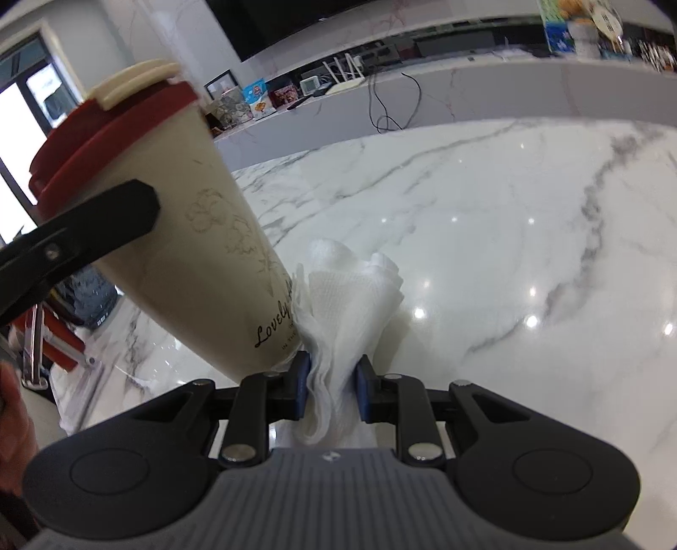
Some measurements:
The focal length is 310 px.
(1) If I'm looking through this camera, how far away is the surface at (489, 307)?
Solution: I'd estimate 19.2 cm.
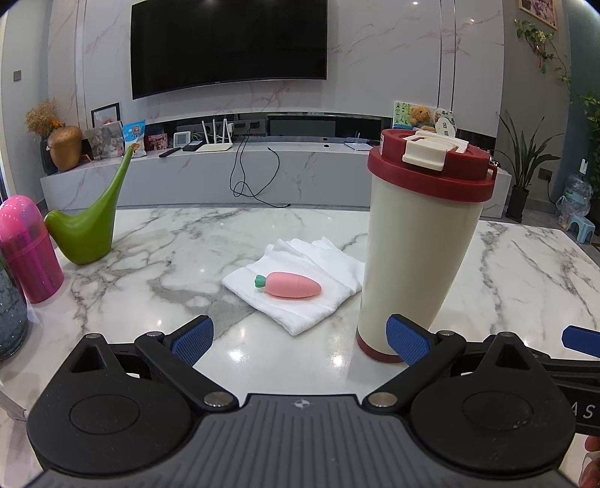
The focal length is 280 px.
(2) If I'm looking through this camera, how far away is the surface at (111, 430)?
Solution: I'd estimate 4.1 cm.
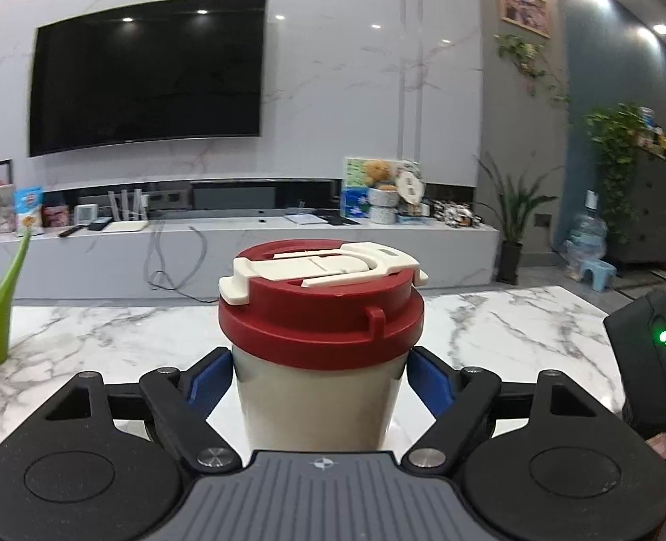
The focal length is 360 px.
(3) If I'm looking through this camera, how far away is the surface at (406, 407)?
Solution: I'd estimate 33.6 cm.
